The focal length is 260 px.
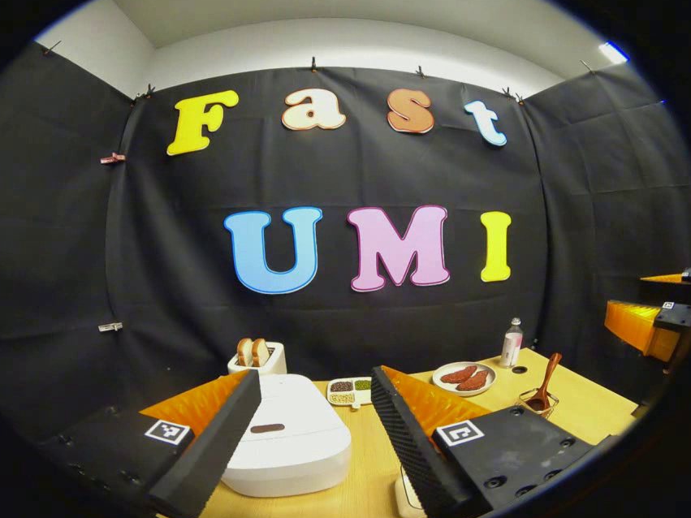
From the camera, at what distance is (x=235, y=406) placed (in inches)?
3.25

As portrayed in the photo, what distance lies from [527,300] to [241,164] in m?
1.22

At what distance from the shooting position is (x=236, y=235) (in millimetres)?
771

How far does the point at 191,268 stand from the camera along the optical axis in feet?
2.45

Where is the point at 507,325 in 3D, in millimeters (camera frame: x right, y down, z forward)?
(633, 288, 836)

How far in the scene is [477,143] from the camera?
83.4 centimetres

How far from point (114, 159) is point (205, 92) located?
0.49 meters

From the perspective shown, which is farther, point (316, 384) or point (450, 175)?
point (450, 175)

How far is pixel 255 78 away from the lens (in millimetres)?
768

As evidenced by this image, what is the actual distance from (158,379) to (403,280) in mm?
1007

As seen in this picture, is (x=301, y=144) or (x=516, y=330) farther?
(x=301, y=144)

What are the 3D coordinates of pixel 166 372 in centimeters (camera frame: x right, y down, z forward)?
(-65.4, 49.6, 71.5)

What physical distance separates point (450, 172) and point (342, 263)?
54.3cm

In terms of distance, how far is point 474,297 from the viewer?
84.1 cm

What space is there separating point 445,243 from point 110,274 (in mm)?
1209

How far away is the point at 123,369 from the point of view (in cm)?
62.3

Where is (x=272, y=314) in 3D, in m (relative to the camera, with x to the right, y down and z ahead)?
(-0.231, 0.204, 0.791)

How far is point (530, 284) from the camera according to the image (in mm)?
852

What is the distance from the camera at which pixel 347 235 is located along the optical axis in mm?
822

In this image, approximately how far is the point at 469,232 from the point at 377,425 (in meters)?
0.74

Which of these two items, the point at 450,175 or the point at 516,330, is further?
the point at 450,175
